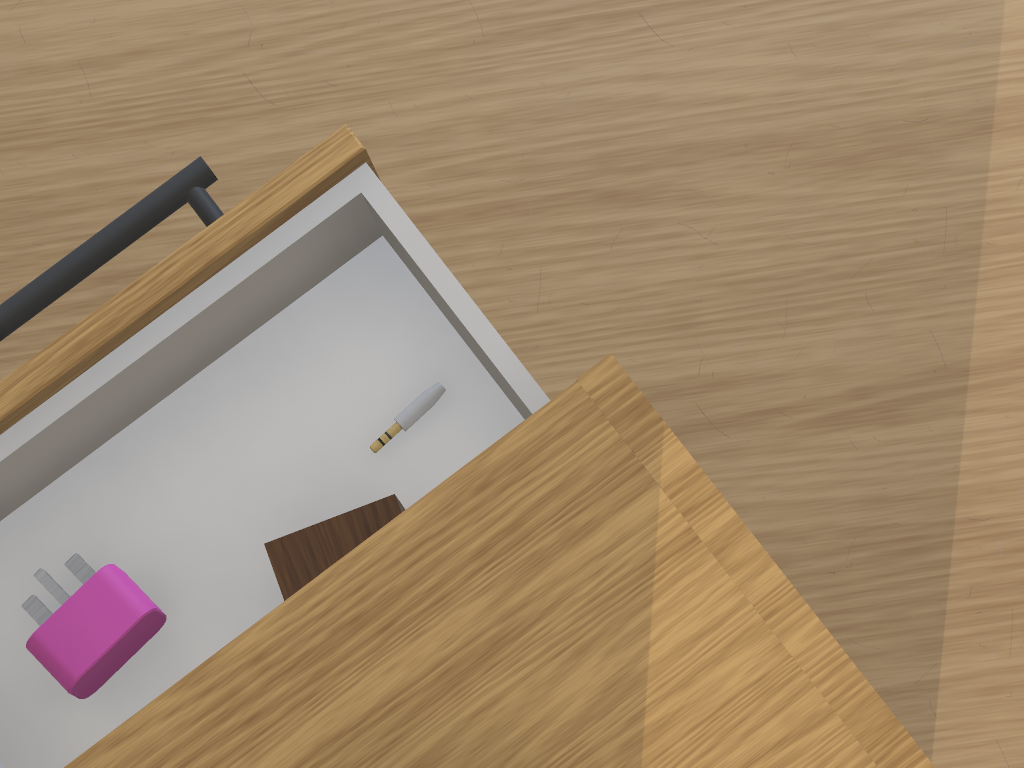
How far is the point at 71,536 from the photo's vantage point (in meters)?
1.239

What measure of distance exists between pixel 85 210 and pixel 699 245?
295 millimetres

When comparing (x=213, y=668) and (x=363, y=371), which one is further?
(x=363, y=371)

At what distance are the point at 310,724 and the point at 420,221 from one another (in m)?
0.491

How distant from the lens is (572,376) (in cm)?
155.0

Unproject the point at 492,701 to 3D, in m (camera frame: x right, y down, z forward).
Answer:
(-0.007, 0.107, 1.118)

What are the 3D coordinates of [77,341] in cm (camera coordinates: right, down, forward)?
(-15.4, -1.5, 117.5)

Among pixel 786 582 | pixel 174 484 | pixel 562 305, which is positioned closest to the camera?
pixel 786 582

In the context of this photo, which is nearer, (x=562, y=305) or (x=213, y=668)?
(x=213, y=668)

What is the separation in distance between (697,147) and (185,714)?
0.534m

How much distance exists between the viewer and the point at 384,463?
123.4 centimetres

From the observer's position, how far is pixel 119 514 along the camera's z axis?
1239 mm

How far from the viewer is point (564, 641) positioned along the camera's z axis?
1120 millimetres

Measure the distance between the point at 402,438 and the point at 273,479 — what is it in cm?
5.1

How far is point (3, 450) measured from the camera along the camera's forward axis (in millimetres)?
1184

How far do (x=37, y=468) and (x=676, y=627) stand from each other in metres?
0.256

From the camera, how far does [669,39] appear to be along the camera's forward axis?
158.0 cm

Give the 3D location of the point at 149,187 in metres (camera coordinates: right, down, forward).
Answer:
(-0.174, -0.094, 1.587)

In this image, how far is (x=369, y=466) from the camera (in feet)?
4.050

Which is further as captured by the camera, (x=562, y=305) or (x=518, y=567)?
(x=562, y=305)

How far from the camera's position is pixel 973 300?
5.057 ft

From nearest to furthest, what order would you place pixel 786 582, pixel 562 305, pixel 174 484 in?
pixel 786 582
pixel 174 484
pixel 562 305

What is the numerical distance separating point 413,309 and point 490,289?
1.045 feet
